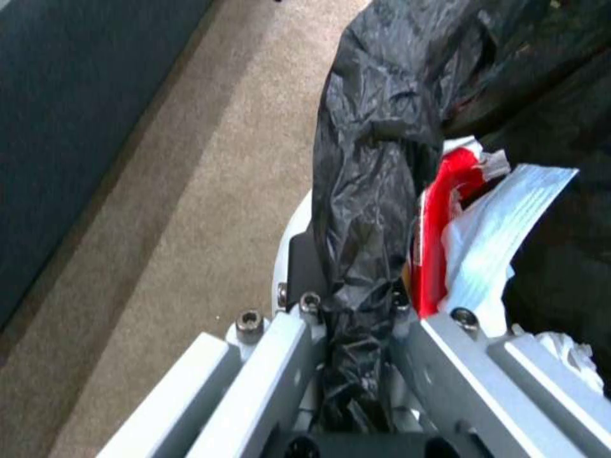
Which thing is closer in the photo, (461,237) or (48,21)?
(461,237)

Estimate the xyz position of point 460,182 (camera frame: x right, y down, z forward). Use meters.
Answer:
(0.089, -0.020, 0.178)

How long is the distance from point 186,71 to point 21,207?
1.455 ft

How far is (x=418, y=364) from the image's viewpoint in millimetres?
92

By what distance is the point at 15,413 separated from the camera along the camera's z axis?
1.447 ft

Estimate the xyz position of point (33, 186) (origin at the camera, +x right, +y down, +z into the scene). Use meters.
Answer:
(-0.265, -0.031, 0.301)

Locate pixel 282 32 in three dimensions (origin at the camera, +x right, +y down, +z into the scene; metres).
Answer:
(-0.052, -0.347, 0.730)

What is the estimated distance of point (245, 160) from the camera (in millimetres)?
604

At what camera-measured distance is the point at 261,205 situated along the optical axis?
57.3 cm

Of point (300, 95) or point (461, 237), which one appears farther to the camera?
point (300, 95)

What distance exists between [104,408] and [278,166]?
0.406 metres

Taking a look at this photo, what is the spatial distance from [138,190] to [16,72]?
0.314 metres

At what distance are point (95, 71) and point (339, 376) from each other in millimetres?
368

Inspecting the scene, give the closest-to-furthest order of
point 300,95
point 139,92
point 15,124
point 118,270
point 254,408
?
point 254,408 < point 15,124 < point 139,92 < point 118,270 < point 300,95

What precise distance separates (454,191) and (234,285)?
16.06 inches

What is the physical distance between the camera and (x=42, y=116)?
29.1 cm

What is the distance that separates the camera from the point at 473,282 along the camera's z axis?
0.496ft

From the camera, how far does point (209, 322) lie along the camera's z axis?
0.498 m

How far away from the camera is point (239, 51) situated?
2.301 ft

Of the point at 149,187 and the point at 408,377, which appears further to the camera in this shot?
the point at 149,187

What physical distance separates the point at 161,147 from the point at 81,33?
12.04 inches

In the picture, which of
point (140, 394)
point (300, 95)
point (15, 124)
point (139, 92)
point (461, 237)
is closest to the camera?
point (461, 237)

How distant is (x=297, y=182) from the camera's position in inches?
23.38
